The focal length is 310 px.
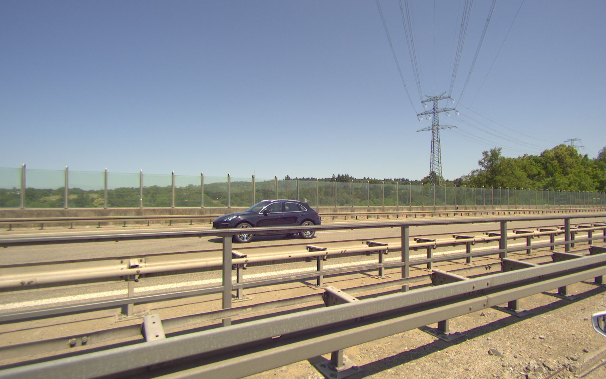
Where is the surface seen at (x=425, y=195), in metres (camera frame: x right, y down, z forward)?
(13.65, 0.39, 35.34)

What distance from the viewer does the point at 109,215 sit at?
61.8 feet

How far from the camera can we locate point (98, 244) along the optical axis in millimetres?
11194

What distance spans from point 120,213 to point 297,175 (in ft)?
44.3

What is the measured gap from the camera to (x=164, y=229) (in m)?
17.2

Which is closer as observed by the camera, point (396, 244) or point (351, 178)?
point (396, 244)

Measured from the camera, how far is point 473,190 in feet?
132

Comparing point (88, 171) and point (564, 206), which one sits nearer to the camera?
point (88, 171)

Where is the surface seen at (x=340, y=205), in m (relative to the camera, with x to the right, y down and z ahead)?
(1.61, 0.62, 14.39)

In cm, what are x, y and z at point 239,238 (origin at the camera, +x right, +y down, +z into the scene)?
(-272, 185, 1281)

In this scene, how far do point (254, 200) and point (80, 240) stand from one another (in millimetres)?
13439

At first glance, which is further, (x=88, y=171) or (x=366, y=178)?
(x=366, y=178)

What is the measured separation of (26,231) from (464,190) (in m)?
41.5

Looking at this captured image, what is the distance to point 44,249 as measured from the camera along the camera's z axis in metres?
9.80

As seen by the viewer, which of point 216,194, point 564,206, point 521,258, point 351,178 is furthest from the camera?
point 564,206

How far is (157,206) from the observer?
835 inches

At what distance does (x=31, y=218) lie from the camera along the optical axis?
17.0 meters

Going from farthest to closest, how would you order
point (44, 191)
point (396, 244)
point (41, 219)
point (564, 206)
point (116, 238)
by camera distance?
point (564, 206)
point (44, 191)
point (41, 219)
point (116, 238)
point (396, 244)

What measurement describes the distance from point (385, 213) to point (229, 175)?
1652 cm

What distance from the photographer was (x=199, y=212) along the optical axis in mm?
22655

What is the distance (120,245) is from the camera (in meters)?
10.6

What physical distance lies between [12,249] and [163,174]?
11.9 m

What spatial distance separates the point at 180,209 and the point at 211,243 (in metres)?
12.2
